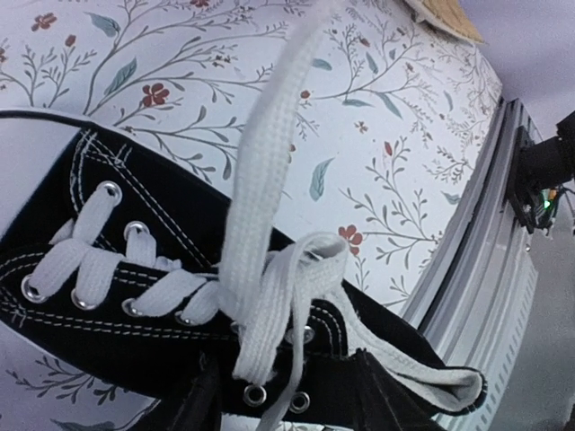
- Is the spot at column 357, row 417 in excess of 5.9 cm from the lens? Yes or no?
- Yes
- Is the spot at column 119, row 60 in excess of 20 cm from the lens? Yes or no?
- No
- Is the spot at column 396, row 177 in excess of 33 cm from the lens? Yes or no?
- No
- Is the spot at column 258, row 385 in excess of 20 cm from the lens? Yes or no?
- No
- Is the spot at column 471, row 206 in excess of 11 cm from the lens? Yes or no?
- Yes
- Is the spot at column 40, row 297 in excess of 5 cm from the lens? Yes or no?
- Yes
